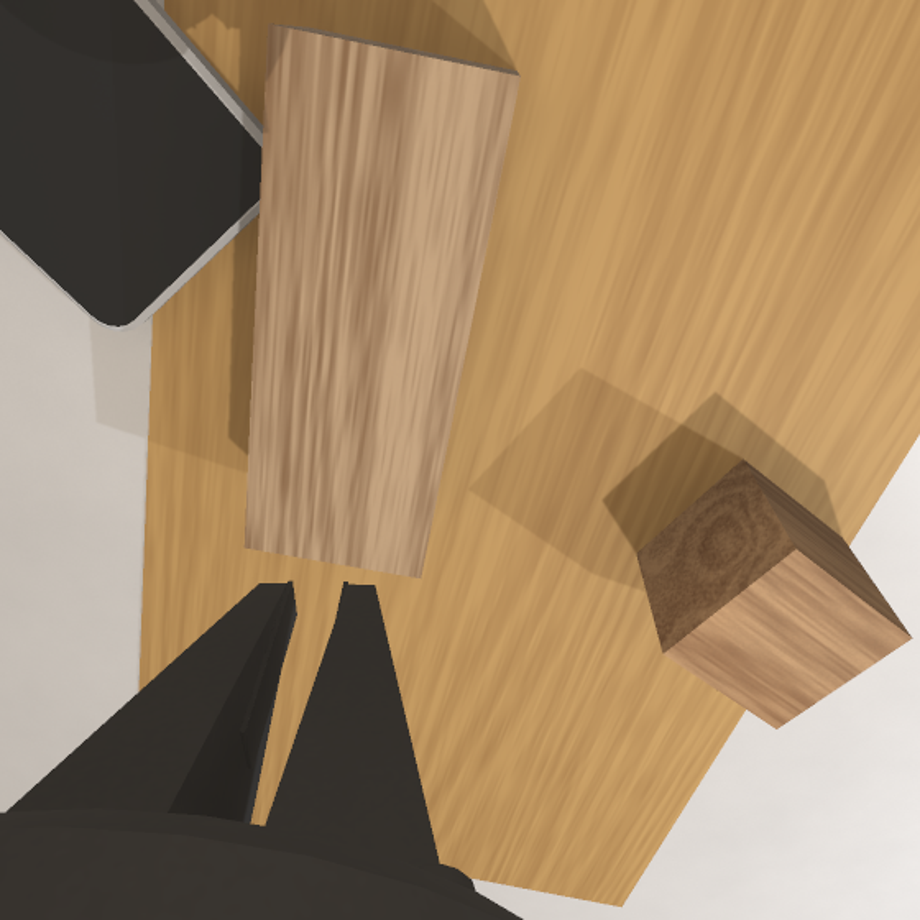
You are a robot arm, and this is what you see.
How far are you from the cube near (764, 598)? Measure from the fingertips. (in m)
Roughly 0.14 m.
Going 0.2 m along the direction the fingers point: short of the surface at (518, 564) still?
No.
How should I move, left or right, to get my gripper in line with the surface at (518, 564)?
Right.
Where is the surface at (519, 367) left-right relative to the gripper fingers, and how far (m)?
0.03 m right.
